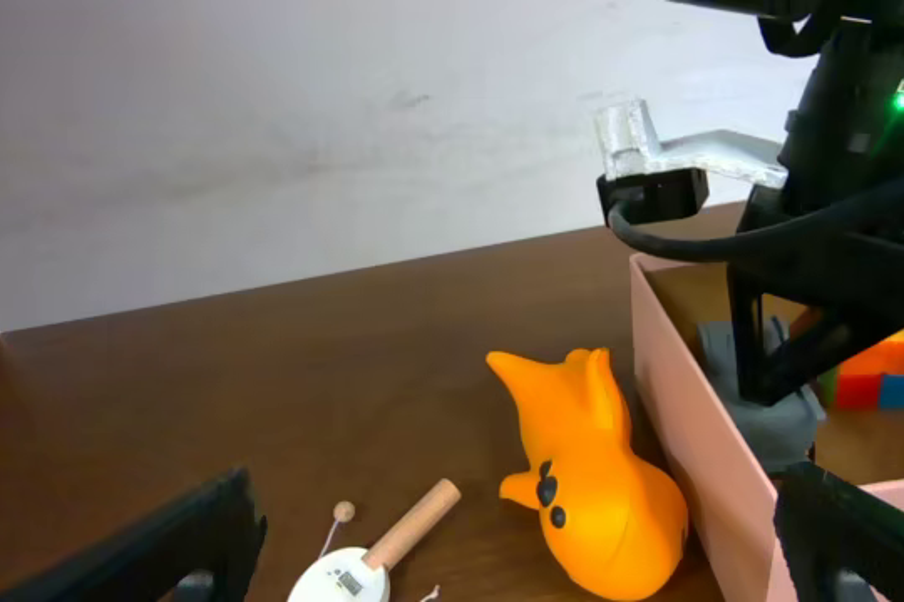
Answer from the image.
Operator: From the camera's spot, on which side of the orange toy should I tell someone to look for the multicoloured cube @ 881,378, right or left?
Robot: right
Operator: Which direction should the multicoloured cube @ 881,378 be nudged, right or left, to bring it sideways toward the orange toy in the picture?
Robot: left
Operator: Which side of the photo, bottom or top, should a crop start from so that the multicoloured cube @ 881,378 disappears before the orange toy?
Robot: top
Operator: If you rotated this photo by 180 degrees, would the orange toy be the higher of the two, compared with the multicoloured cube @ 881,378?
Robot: yes
